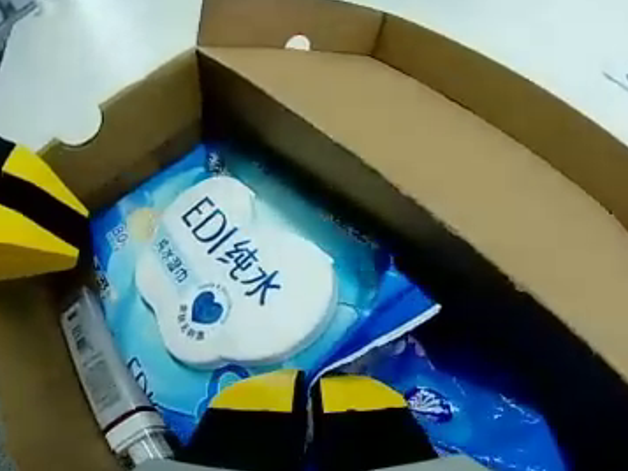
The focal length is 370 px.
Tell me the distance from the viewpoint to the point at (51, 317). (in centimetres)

15.9

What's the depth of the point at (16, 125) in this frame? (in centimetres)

35.9

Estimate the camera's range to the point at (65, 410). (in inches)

4.7

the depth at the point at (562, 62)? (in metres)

0.271

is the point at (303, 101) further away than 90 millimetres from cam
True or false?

true

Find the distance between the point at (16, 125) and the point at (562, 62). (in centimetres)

64.6

